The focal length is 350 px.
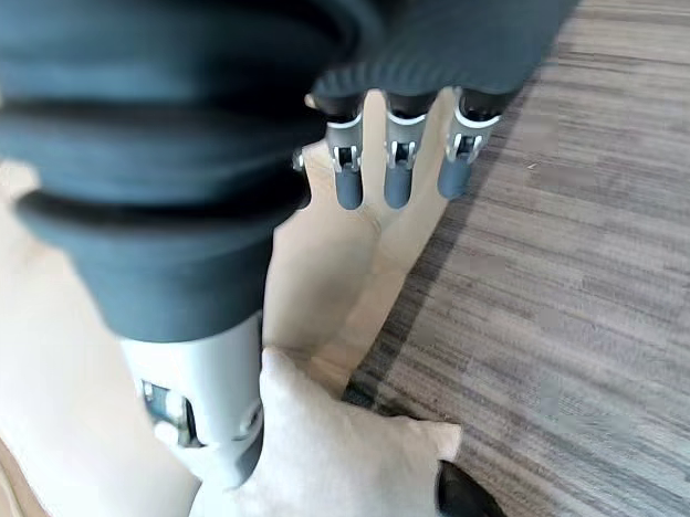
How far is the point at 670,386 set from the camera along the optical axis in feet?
1.564

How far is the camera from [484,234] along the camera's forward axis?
2.080ft

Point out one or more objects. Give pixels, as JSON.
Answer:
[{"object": "cushion", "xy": [435, 439]}]

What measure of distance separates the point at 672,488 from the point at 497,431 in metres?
0.207

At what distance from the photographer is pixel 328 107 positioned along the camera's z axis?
112 millimetres

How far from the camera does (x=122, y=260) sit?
0.046 meters

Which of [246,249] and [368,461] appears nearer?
[246,249]

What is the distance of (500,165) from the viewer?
678 millimetres

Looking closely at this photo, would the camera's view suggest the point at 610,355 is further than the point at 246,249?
Yes

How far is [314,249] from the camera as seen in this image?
35.9 centimetres

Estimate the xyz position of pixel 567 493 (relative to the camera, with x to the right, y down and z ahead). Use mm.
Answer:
(294, 311, 461)

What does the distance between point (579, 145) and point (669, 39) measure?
27.7 centimetres

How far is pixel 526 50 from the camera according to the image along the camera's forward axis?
2.94 inches

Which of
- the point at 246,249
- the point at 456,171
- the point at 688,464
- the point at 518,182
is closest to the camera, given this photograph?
the point at 246,249

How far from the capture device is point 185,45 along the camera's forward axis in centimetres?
4.0

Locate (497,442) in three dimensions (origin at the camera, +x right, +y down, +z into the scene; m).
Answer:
(0.219, 0.266, 0.505)

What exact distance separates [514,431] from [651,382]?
0.628ft

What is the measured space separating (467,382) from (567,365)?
14.3 cm
